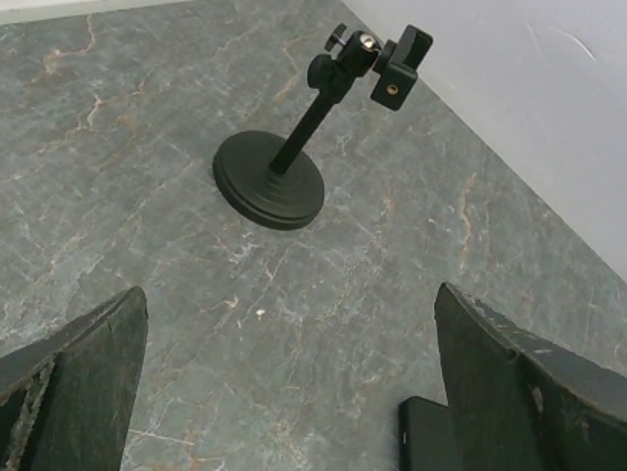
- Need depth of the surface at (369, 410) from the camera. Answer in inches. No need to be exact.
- It's 19 inches away.
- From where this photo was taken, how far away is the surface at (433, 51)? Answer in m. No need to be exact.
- Estimated at 0.88 metres.
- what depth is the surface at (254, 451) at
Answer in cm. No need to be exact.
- It's 41 centimetres away.
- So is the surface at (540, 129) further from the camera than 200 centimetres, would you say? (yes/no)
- no
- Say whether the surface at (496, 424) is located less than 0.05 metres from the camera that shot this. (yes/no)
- no
